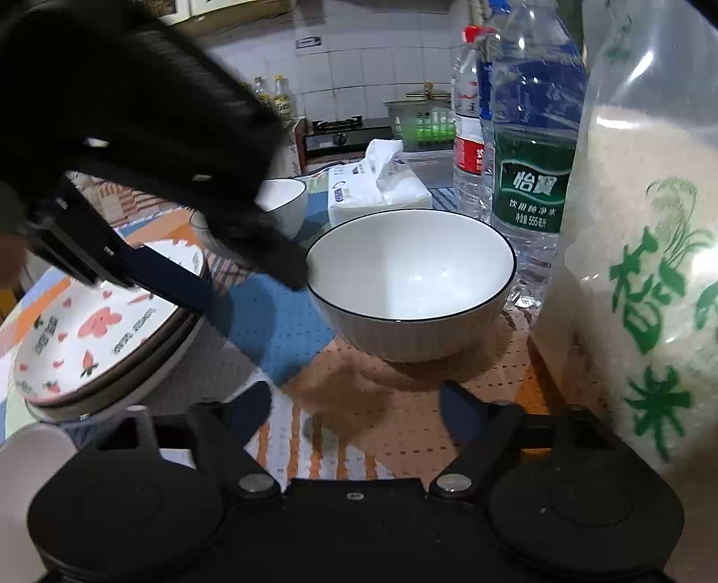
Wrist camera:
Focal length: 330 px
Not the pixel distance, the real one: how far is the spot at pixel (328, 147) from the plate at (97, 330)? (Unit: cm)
117.3 centimetres

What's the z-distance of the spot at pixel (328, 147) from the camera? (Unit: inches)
47.1 inches

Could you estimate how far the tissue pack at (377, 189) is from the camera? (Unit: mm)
290 millimetres

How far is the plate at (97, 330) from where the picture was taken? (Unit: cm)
23.1 centimetres

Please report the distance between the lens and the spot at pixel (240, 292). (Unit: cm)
28.2 centimetres

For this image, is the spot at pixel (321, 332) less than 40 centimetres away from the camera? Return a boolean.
true

